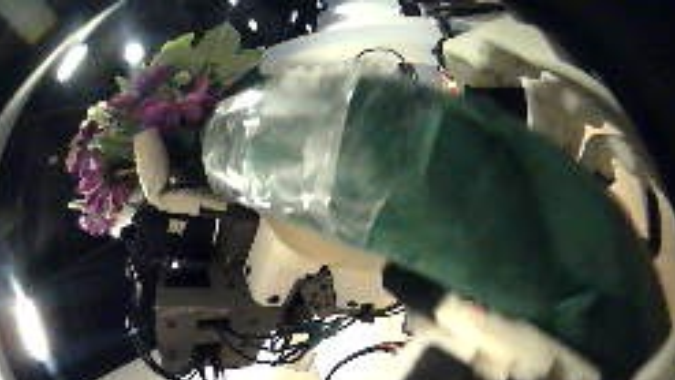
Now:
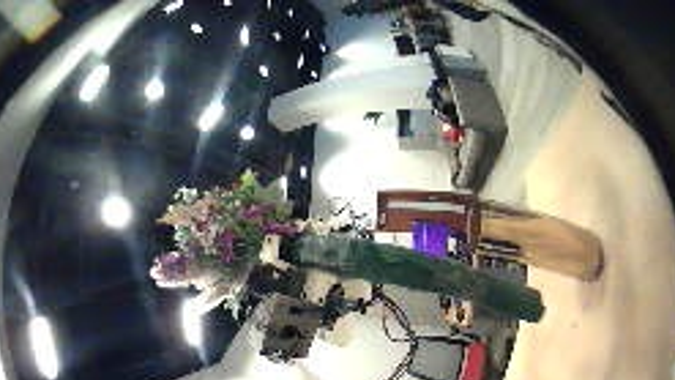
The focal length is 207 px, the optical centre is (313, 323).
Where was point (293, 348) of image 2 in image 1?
moved
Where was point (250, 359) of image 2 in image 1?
hidden
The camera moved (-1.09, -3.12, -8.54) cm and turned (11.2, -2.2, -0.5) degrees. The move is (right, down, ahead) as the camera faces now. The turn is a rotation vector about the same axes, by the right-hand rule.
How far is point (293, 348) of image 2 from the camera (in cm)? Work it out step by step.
In image 1: it moved, so can't triangulate
Estimated depth ≈ 22.8 cm
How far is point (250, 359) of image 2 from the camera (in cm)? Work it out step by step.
In image 1: hidden, so can't triangulate
Estimated depth ≈ 255.4 cm
